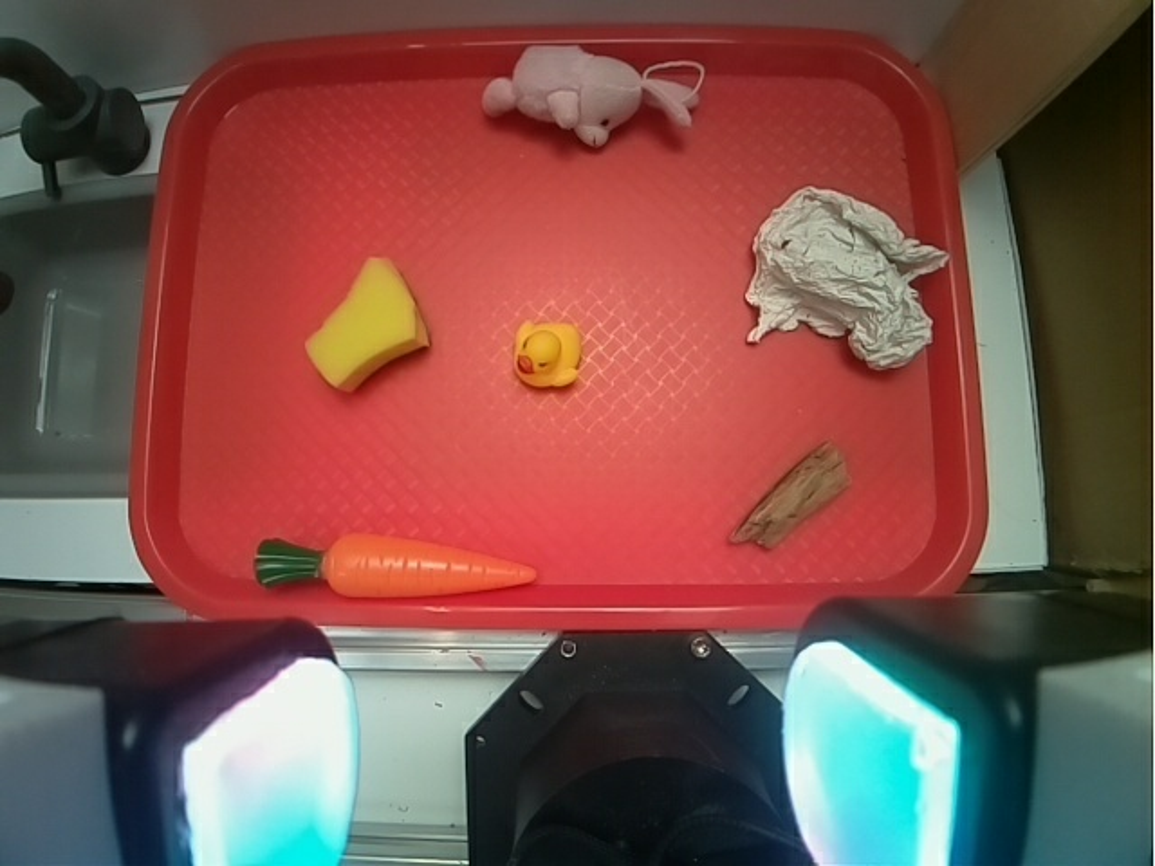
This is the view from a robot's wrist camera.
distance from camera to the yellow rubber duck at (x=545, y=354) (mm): 279
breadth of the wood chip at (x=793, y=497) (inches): 1
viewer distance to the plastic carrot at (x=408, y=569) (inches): 11
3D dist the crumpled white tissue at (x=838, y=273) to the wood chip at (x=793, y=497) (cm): 11
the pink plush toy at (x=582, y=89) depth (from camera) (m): 0.29
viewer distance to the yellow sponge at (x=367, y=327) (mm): 280
